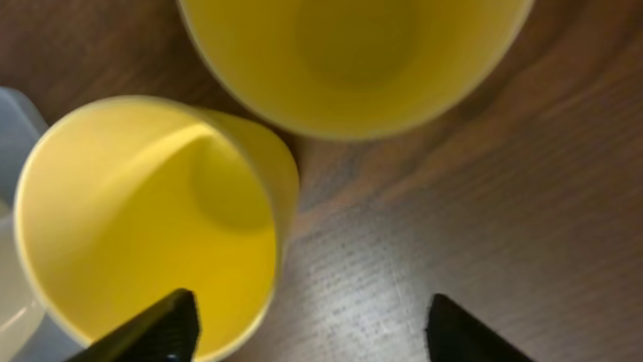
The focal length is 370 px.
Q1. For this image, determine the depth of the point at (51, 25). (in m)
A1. 0.171 metres

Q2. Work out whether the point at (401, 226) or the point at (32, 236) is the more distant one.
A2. The point at (401, 226)

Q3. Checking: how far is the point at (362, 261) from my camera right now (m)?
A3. 0.177 metres

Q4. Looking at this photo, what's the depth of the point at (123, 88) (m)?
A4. 0.174 metres

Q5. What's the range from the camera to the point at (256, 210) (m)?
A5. 0.177 metres

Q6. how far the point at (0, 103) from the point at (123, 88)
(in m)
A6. 0.065 metres

